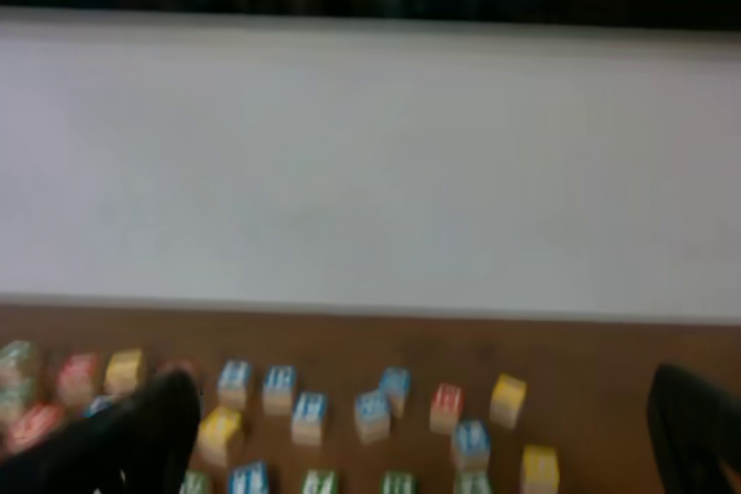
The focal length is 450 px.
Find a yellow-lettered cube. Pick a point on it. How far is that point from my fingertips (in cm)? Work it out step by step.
Where the fingertips would meet: pixel (414, 408), depth ≈ 9.5 cm
Yellow-lettered cube: pixel (509, 391), depth ≈ 48.9 cm
Forward = object depth - fingertip depth = 48.9 - 9.5 = 39.4 cm
Right of the fingertips ≈ 10.4 cm
Down from the fingertips ≈ 12.7 cm
Straight-line distance = sqrt(forward^2 + right^2 + down^2) = sqrt(39.4^2 + 10.4^2 + 12.7^2) = 42.7 cm
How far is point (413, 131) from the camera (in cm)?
53.7
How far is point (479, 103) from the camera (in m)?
0.522
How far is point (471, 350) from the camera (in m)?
0.590
